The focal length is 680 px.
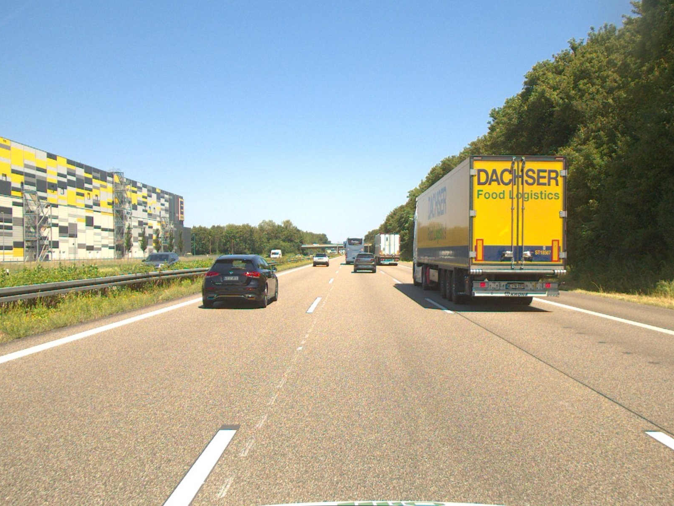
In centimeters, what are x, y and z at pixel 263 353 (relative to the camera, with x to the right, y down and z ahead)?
(-111, 146, 1038)

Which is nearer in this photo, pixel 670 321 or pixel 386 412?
pixel 386 412

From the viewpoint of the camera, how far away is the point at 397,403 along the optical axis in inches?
278

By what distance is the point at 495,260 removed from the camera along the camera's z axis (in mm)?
16926

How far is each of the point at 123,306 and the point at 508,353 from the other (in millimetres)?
11477

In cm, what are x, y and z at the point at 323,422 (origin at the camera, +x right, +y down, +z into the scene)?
(-12, 146, 619)

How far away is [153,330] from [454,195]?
10600mm

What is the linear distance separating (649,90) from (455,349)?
27.0m

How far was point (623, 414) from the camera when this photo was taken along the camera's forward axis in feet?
21.2

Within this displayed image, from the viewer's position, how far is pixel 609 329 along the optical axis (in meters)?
13.7

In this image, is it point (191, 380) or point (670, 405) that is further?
point (191, 380)

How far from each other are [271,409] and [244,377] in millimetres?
1876

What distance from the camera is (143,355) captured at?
1038 centimetres

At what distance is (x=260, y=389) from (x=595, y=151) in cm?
3427

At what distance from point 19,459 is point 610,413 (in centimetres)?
522

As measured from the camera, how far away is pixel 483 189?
54.4 ft

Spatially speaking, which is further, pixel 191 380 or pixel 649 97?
pixel 649 97

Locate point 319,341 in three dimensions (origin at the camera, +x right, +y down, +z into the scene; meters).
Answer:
(-0.30, 1.48, 11.99)

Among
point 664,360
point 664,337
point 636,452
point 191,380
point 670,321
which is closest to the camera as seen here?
point 636,452

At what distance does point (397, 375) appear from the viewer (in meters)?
8.63

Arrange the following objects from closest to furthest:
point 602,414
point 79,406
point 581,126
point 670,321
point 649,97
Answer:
point 602,414
point 79,406
point 670,321
point 649,97
point 581,126

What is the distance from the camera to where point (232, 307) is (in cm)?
1932

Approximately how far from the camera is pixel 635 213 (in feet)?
106
